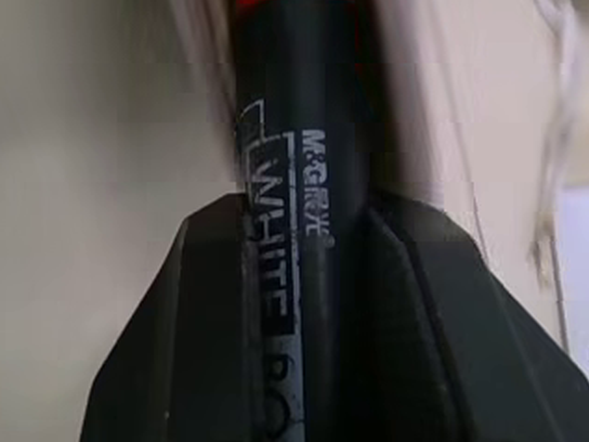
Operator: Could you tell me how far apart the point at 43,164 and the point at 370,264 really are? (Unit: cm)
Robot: I get 8.0 cm.
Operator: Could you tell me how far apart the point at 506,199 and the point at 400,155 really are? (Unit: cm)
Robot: I get 22.2 cm.
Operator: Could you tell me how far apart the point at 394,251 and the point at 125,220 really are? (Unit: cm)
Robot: I get 8.9 cm.
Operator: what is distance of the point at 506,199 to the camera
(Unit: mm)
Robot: Looks like 310 mm.
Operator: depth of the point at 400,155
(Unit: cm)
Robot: 10.1 cm.
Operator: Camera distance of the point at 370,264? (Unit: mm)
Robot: About 89 mm from the camera.
